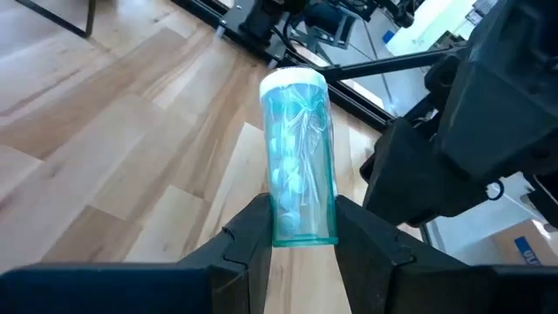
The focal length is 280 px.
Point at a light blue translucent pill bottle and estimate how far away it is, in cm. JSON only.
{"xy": [293, 87], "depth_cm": 10.9}
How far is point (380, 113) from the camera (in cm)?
62.2
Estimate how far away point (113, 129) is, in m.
0.265
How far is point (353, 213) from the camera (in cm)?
8.7
